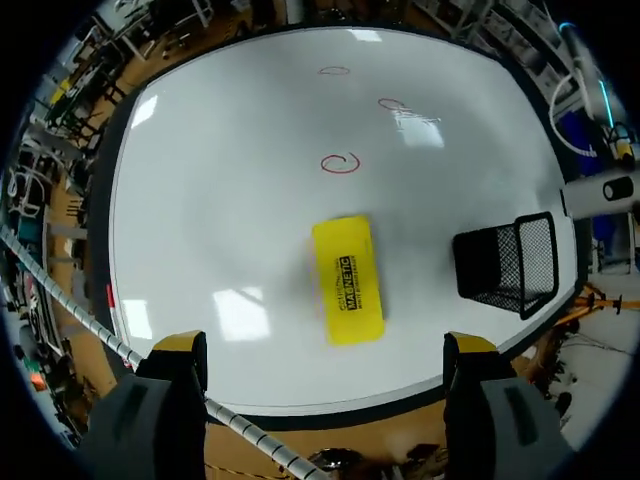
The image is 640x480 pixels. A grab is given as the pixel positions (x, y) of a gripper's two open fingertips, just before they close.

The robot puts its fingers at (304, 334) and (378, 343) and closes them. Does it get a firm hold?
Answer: No

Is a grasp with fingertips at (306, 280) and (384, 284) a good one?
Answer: Yes

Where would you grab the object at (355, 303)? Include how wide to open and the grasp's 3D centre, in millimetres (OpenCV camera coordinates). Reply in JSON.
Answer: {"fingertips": [[309, 287], [383, 274]], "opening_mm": 70, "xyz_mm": [20, 34, 191]}

